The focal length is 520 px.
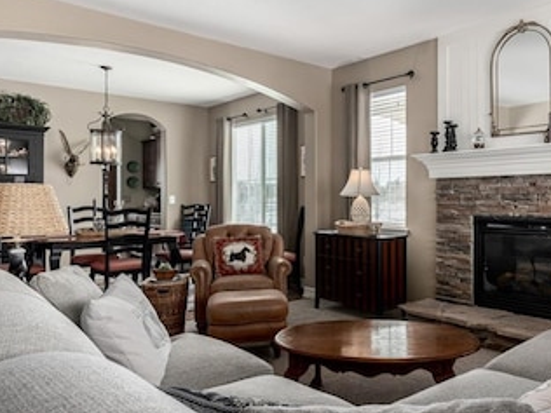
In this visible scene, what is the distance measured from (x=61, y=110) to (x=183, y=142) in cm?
177

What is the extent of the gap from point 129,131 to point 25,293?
30.0 ft

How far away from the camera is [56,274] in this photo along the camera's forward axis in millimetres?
2337

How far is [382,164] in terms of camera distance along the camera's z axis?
543cm

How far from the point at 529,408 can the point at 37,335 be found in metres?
0.94

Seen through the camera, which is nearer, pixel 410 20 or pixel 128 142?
pixel 410 20

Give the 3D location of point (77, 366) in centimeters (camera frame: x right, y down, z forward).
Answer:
(-29, 24, 87)

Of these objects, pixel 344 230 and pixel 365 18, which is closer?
pixel 365 18

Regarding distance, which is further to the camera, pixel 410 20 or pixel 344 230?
pixel 344 230

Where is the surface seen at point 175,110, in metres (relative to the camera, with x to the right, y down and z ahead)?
(-1.50, -1.52, 8.69)

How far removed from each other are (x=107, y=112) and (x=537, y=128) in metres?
6.00

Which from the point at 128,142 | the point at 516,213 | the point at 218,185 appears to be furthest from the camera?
the point at 128,142

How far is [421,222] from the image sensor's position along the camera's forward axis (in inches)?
195

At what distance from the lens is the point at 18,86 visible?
24.4ft

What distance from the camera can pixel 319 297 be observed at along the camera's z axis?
5.50 metres

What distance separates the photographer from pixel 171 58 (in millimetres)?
4999

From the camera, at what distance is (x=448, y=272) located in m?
4.59

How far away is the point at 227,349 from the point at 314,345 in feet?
1.49

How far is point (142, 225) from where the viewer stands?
5.75 m

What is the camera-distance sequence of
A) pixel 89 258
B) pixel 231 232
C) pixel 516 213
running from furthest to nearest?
pixel 89 258
pixel 231 232
pixel 516 213

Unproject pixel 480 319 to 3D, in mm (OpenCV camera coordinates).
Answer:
(1580, 879, 3818)

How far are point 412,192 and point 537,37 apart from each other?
1.87m

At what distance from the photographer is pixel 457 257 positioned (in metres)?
4.51
